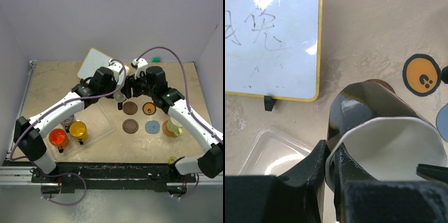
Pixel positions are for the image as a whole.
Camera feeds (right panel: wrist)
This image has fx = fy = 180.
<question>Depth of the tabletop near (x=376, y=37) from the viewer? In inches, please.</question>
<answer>The camera is 15.3 inches from the tabletop near (x=376, y=37).</answer>
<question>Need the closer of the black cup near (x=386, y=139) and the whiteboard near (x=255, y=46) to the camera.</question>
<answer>Going with the black cup.</answer>
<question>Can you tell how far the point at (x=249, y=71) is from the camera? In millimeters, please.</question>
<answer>That's 330 millimeters.</answer>
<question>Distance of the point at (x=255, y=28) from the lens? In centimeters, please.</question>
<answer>Somewhere near 29.8 centimeters.</answer>
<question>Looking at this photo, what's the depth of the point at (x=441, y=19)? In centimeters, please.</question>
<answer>Somewhere near 39.0 centimeters.</answer>
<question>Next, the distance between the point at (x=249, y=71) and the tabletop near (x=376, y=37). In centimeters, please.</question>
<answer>Looks like 26.6 centimeters.</answer>
